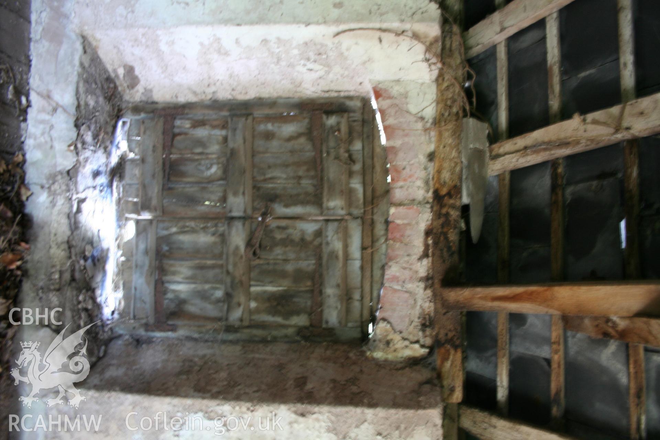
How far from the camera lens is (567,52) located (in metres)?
1.45

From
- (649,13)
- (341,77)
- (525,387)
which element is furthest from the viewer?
(341,77)

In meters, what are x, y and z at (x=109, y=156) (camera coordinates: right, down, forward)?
(-1.21, -0.35, 2.00)

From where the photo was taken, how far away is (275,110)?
1.98 metres

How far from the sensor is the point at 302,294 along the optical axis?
6.42 feet

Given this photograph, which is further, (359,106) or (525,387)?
(359,106)

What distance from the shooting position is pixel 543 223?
1506mm

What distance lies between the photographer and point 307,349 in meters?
1.89

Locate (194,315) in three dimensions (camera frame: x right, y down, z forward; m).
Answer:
(-0.74, 0.52, 2.00)

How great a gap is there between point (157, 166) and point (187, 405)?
1.24 m

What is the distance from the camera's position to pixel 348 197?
1.94m

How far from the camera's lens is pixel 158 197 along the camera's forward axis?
202cm

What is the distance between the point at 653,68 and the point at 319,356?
174 cm

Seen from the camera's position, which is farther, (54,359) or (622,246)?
(54,359)

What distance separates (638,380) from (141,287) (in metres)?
2.23

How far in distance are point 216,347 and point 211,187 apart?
0.85 m

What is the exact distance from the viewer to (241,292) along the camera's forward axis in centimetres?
197

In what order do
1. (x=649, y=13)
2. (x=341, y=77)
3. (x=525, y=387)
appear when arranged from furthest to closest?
(x=341, y=77), (x=525, y=387), (x=649, y=13)

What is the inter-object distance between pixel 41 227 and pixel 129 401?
0.90 m

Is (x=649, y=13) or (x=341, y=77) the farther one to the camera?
(x=341, y=77)

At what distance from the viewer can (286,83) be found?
6.19 ft

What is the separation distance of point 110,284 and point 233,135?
1.07 m

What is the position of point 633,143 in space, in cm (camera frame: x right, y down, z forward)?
(104, -26, 124)
